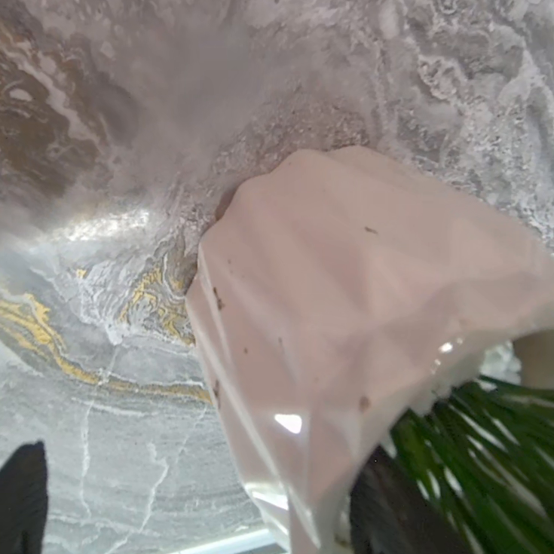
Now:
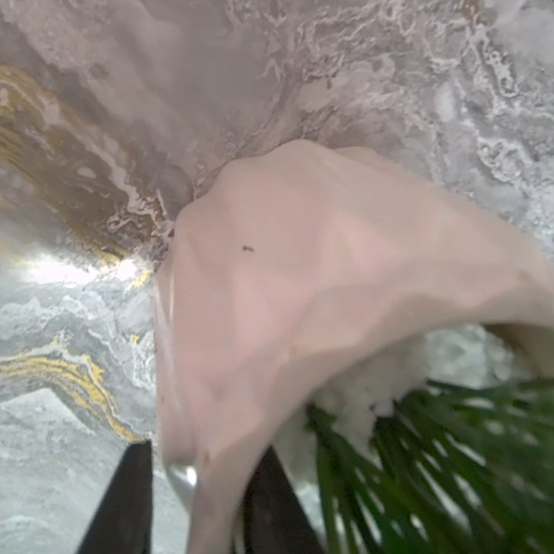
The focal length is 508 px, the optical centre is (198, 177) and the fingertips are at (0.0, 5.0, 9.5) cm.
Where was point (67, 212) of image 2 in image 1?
[1, 139]
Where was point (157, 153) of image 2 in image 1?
[99, 73]
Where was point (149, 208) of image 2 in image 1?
[91, 133]
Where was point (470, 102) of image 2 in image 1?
[412, 19]
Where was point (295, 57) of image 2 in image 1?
out of view
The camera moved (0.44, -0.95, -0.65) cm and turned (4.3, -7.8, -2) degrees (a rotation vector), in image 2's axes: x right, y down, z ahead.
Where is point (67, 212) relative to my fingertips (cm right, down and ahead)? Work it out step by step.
In image 1: (1, 139)
Lens distortion: small, but non-square pixels can throw off triangulation
Depth by eye ≈ 14.2 cm
Right of the camera = (x − centre x) × depth ÷ focal length = (67 − 198) × 14.2 ÷ 508 = -3.7 cm
Down from the camera = (y − centre y) × depth ÷ focal length = (212 − 177) × 14.2 ÷ 508 = 1.0 cm
Offset = (right, down, depth) − fingertips = (-3.7, 1.0, 14.2) − (0.0, 5.0, 9.5) = (-3.7, -4.0, 4.7) cm
If I closed now, would that point be between the fingertips? no
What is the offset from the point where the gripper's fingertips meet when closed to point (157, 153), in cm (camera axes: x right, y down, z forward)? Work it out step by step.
In image 1: (99, 73)
Lens distortion: small, but non-square pixels can throw off triangulation
Depth by eye ≈ 14.1 cm
Right of the camera = (x − centre x) × depth ÷ focal length = (157 − 198) × 14.1 ÷ 508 = -1.1 cm
Down from the camera = (y − centre y) × depth ÷ focal length = (153 − 177) × 14.1 ÷ 508 = -0.7 cm
Offset = (right, down, depth) − fingertips = (-1.1, -0.7, 14.1) − (0.0, 5.0, 9.5) = (-1.1, -5.7, 4.6) cm
If I closed now, would that point be between the fingertips? no
